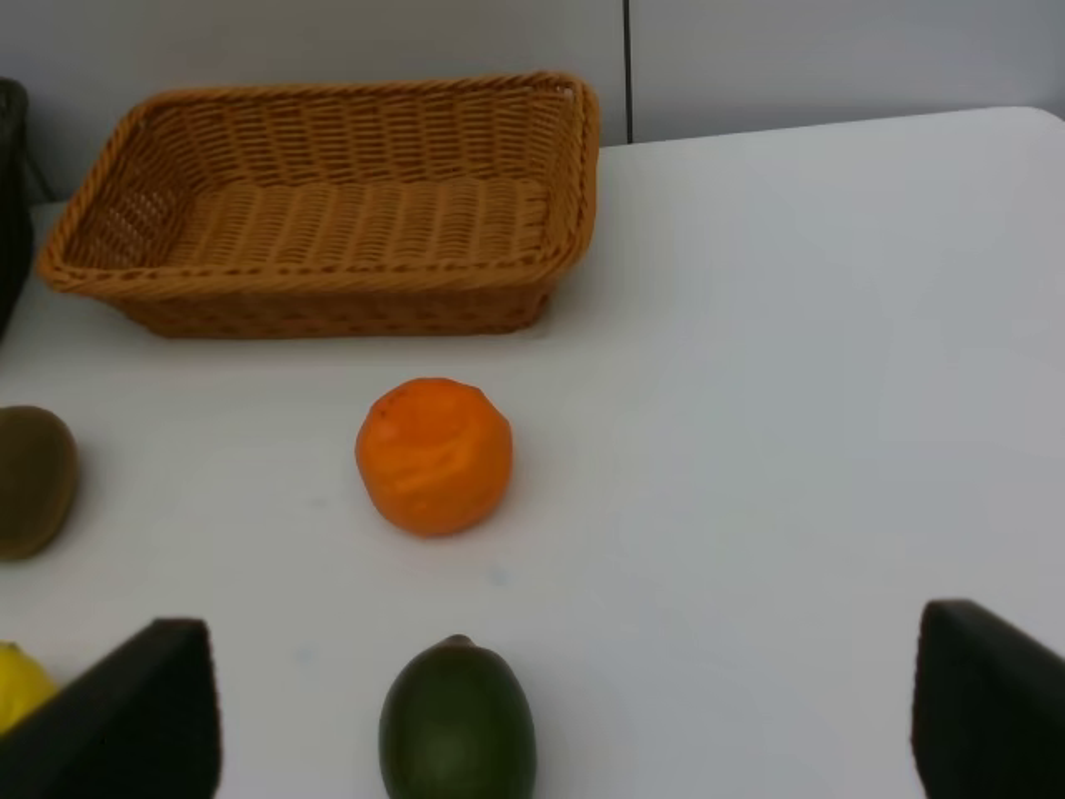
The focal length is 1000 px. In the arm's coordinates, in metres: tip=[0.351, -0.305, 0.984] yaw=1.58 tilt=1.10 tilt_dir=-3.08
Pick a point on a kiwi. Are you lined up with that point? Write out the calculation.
Kiwi: at (30, 480)
Going straight down, the gripper lands: below the image
Gap right in the image: about -0.256 m
Gap up in the image: about 0.221 m
Image right, in the arm's axes = (cos(yaw), sin(yaw)) = (cos(1.58), sin(1.58)) = (-0.009, 1.000)
Image up, in the arm's axes = (-sin(yaw), cos(yaw)) = (-1.000, -0.009)
Move = gap right * image right + gap up * image up = -0.256 * (-0.009, 1.000) + 0.221 * (-1.000, -0.009) = (-0.219, -0.258) m
Goal = tip + move = (0.351, -0.305) + (-0.219, -0.258) = (0.132, -0.563) m
Length of the move = sqrt((-0.219)^2 + (-0.258)^2) = 0.338 m
Lined up (within 0.02 m)? 0.338 >= 0.02, so no
